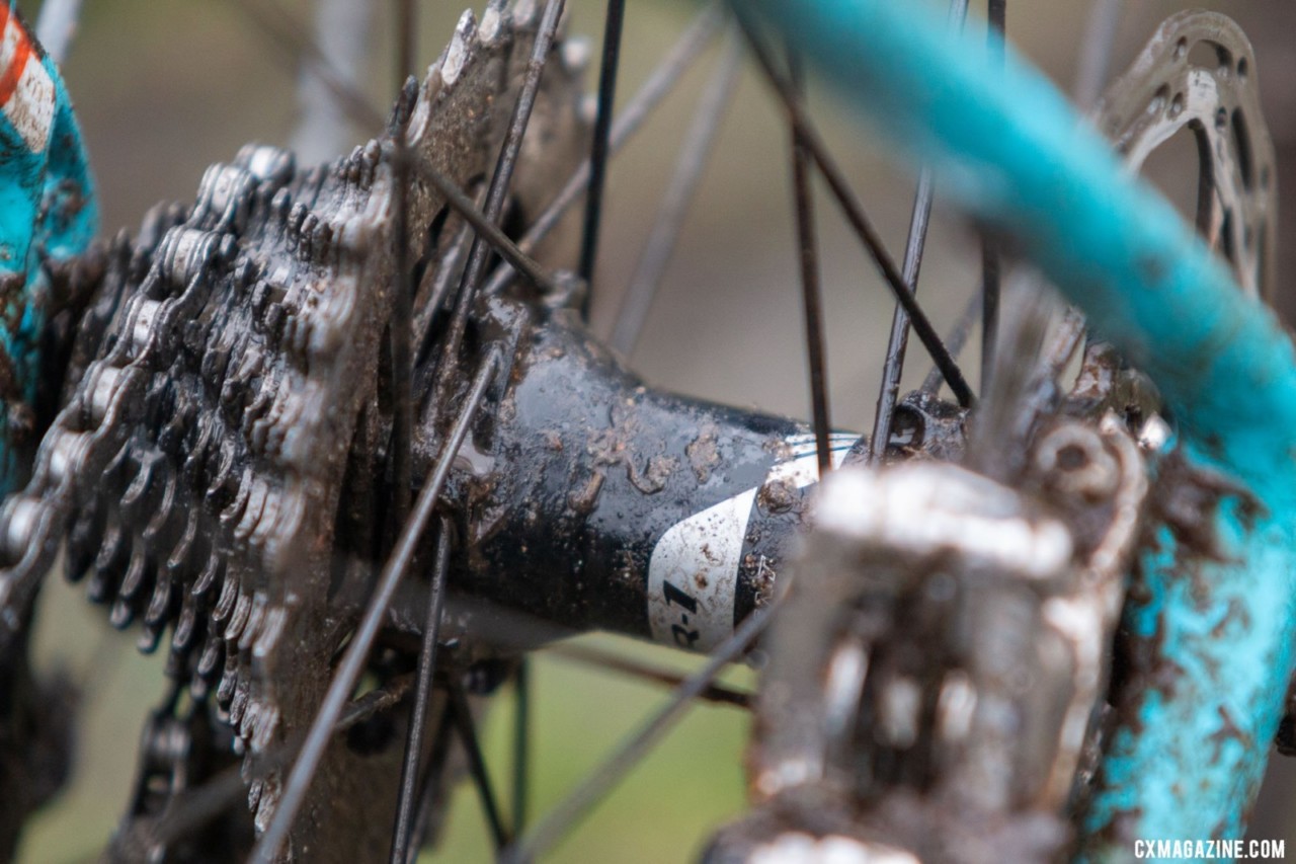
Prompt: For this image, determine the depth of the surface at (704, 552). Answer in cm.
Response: 28.7cm.

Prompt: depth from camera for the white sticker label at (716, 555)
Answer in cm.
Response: 28.7cm.

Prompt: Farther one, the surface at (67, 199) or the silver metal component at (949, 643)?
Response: The surface at (67, 199).

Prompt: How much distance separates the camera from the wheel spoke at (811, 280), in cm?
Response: 26.8cm.

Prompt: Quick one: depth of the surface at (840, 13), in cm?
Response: 19.1cm.

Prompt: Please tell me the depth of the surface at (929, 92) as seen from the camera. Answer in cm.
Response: 19.7cm.

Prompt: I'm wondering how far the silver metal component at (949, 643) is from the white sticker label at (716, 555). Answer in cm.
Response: 8.9cm.

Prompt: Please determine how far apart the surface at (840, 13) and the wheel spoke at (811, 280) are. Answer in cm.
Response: 7.9cm.

